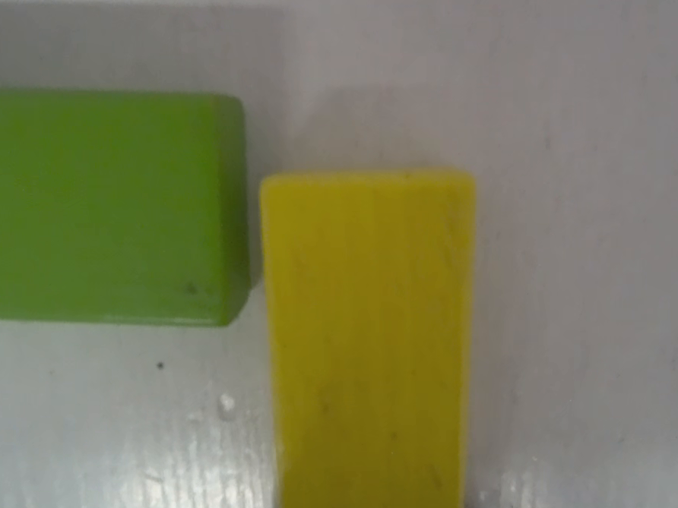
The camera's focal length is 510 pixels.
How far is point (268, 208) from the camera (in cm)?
6.9
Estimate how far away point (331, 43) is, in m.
0.076
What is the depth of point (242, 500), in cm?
9.3
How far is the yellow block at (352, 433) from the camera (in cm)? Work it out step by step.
Physical size ≈ 2.8 cm
Edge pixels: (275, 433), (466, 433)
Apparent size = 466 − 275 = 191 px
Depth = focal length × physical size ÷ apparent size = 510 × 2.8 ÷ 191 = 7.5 cm
